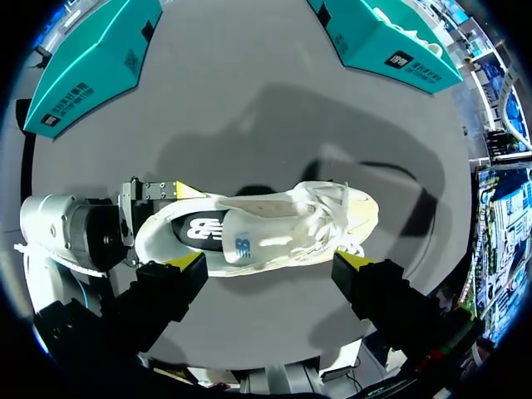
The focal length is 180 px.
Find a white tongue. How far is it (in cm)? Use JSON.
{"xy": [252, 238], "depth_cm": 15.3}
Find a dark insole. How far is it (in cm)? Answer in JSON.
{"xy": [198, 229], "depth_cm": 19.0}
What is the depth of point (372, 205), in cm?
20.0
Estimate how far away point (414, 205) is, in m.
0.277
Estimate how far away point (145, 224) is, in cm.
12.8
